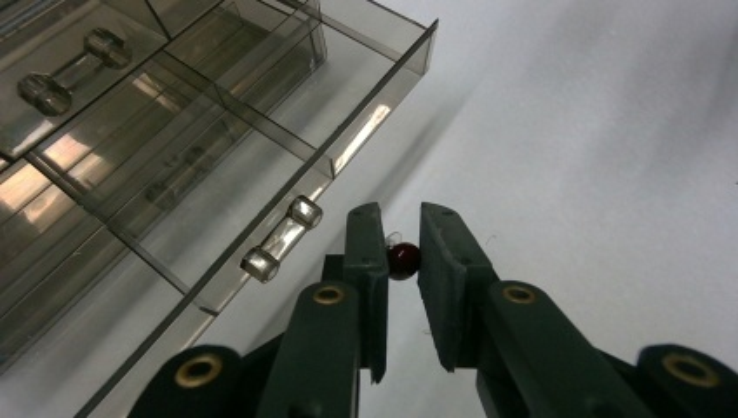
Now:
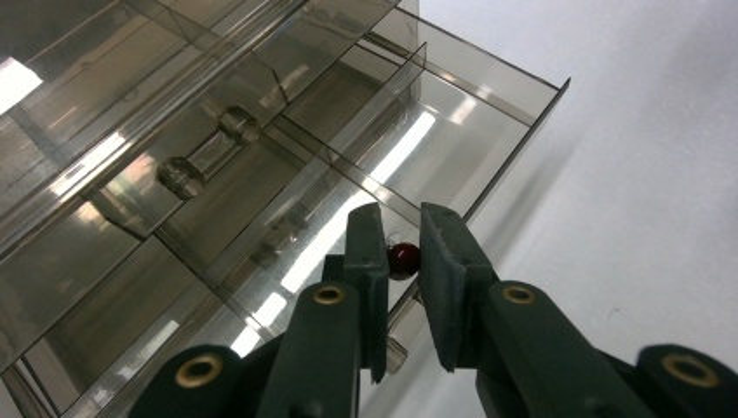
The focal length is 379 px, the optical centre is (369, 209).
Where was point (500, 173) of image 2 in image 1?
[368, 99]
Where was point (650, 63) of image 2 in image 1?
[537, 26]
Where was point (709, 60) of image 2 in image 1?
[585, 24]
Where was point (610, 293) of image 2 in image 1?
[488, 222]
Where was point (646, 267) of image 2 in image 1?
[521, 199]
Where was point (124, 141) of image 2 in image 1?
out of view
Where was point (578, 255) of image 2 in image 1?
[463, 191]
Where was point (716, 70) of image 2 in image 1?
[590, 33]
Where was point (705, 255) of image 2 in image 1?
[571, 186]
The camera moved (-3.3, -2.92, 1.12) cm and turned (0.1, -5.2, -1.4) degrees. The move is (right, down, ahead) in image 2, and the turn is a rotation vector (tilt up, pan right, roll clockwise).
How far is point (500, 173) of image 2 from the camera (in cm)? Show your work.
Match in image 1: (368, 99)
Lens distortion: small
Corrected for the turn = (368, 99) rotated by (-0.1, 5.2, 1.4) degrees = (405, 100)
Shift in x = 405 - 500 = -95 px
Pixels from centre = 405 - 369 = 36 px
Depth = (focal length * move right - pixels from centre * move ahead) / shift = (379 * (-3.3) - 36 * 1.12) / (-95) = (-1250.7 - 40.32) / (-95) = -1291.02 / (-95) = 13.6 cm
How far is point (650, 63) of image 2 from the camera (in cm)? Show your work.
Match in image 1: (537, 26)
Lens distortion: small
Corrected for the turn = (537, 26) rotated by (-0.1, 5.2, 1.4) degrees = (585, 23)
Shift in x = 585 - 650 = -65 px
Pixels from centre = 585 - 369 = 216 px
Depth = (focal length * move right - pixels from centre * move ahead) / shift = (379 * (-3.3) - 216 * 1.12) / (-65) = (-1250.7 - 241.92) / (-65) = -1492.62 / (-65) = 23.0 cm
